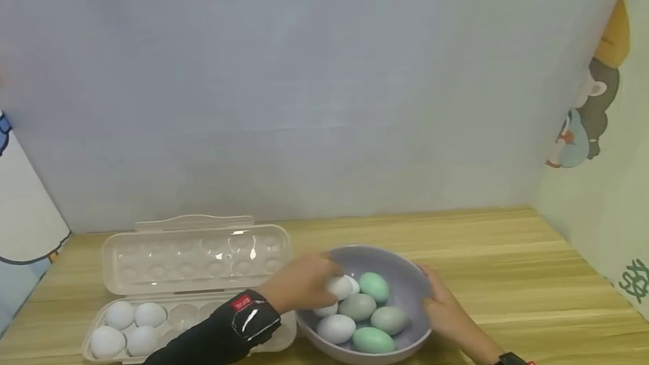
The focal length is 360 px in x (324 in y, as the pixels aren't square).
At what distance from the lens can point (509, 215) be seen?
0.778 m

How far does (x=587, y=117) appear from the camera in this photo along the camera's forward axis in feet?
2.214

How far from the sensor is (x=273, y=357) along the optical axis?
1.628 feet

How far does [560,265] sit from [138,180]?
78.5 cm

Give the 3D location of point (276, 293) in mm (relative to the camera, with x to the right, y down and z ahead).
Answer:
(-58, 150, 421)

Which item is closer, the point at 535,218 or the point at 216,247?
the point at 216,247

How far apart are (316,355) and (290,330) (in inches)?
2.07

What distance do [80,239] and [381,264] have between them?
1.994 ft

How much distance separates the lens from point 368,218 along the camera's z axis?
0.741 meters

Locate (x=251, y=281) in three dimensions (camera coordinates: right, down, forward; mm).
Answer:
(-121, 183, 573)

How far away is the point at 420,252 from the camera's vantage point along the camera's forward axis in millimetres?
639

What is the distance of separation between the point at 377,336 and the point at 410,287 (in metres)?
0.103

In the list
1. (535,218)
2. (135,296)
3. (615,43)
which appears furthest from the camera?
(535,218)

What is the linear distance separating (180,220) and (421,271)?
39.0 cm

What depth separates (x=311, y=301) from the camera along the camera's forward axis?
1.458 ft

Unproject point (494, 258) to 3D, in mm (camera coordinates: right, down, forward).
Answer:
(299, 150, 651)

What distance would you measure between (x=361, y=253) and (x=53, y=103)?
1.944ft

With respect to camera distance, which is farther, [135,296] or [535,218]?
[535,218]

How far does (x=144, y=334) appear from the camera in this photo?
0.481 meters

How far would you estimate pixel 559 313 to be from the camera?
0.567m

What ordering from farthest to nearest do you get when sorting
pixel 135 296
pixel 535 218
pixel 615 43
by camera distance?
pixel 535 218, pixel 615 43, pixel 135 296

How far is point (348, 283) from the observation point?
1.700 feet

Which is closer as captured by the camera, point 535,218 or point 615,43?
point 615,43
